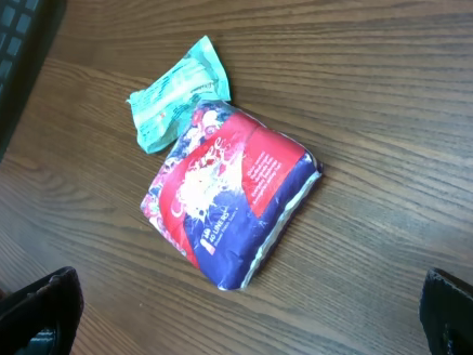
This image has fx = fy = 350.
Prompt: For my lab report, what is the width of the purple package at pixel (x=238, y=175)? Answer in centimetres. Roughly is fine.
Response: Around 12 centimetres.

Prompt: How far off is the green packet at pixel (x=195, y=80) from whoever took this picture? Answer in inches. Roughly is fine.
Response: Around 14 inches.

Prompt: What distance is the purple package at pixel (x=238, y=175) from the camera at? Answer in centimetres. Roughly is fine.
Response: Around 28 centimetres.

